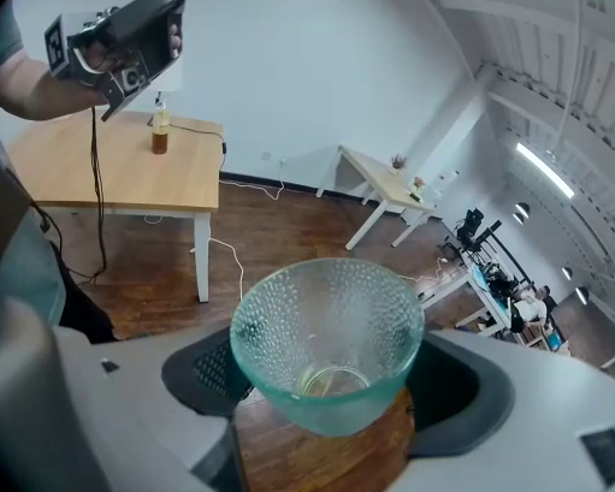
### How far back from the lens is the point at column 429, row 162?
2.07 metres

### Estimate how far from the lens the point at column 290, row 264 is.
1.41 metres

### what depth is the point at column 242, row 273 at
1.19 metres

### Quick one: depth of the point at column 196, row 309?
0.93 metres

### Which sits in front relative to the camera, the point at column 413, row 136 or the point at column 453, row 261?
the point at column 413, row 136

